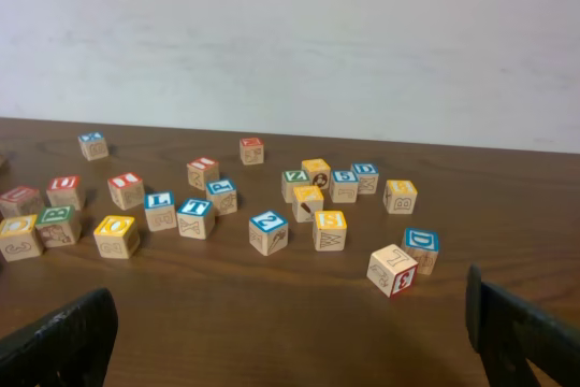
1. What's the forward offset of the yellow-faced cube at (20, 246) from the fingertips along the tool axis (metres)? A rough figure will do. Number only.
0.20
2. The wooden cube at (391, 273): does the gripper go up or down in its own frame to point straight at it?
down
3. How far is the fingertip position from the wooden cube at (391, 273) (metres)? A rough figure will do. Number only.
0.23
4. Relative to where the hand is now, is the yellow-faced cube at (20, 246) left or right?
left
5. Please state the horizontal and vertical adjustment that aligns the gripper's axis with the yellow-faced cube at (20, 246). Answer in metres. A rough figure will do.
0.26 left / 0.11 down
